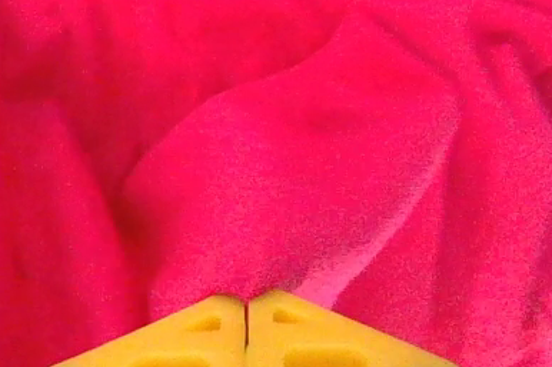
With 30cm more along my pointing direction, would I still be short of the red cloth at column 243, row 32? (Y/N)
N.

